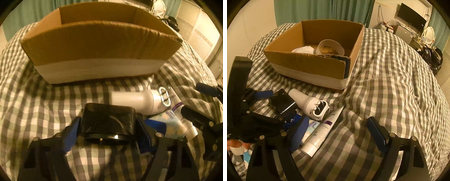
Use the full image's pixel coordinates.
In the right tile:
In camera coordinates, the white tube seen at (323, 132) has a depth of 12.1 cm.
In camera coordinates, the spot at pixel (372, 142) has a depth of 8.8 cm.
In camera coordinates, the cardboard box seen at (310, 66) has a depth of 14.1 cm.
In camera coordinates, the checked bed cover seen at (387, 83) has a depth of 15.6 cm.
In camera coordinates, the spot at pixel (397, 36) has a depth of 25.3 cm.
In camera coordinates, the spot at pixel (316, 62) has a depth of 12.9 cm.
